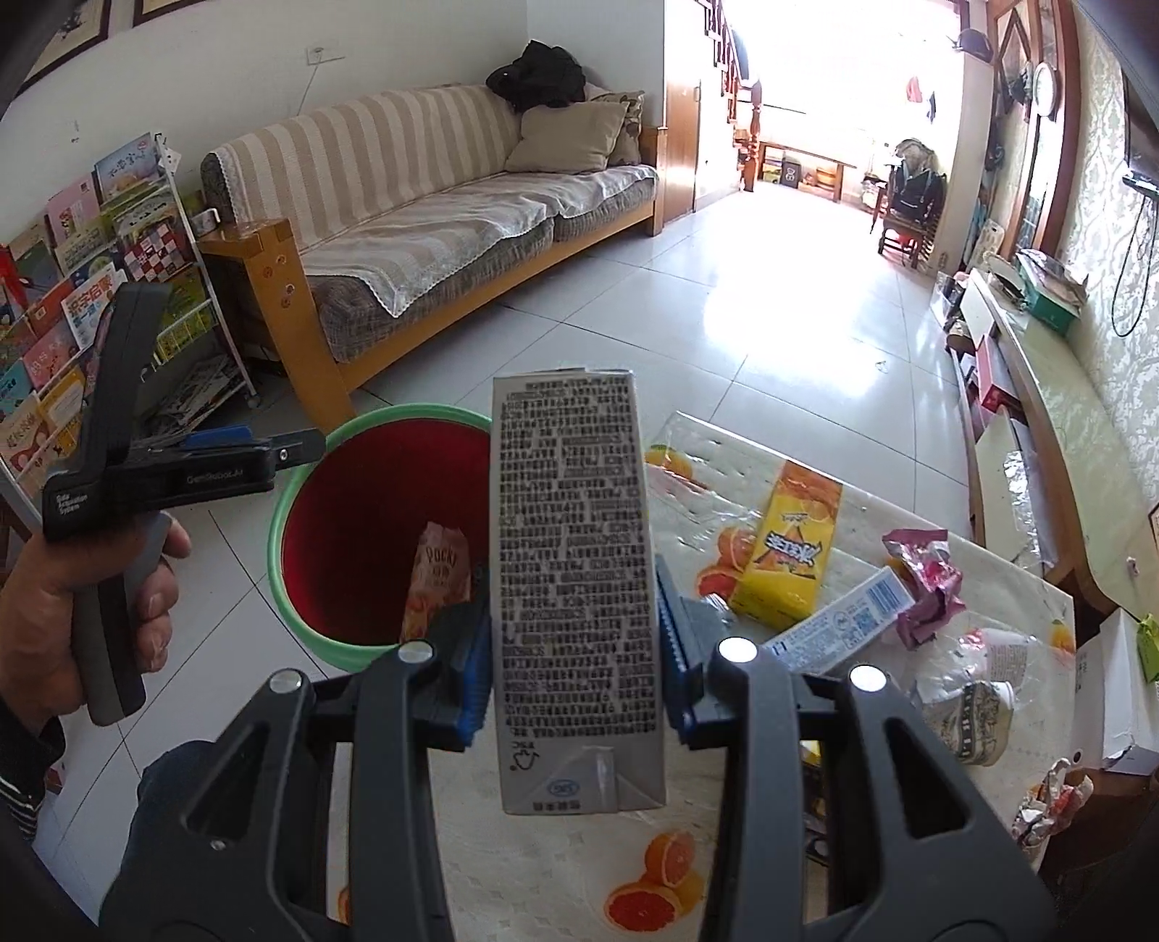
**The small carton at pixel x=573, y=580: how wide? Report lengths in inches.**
1.4

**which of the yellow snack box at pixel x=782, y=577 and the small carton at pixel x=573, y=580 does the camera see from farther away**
yellow snack box

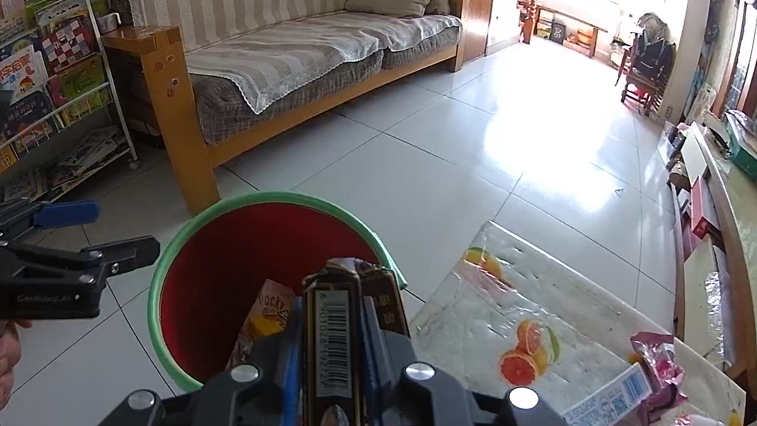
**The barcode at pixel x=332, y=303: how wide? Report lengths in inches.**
0.4

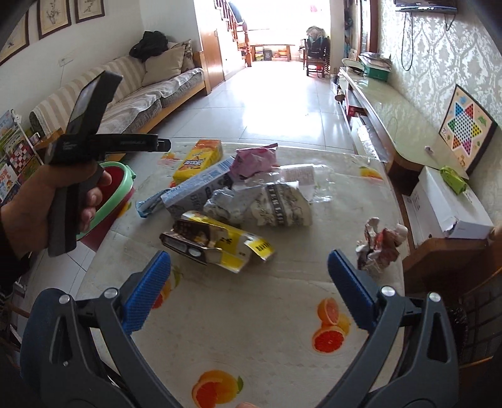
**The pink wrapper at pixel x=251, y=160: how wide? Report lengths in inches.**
1.7

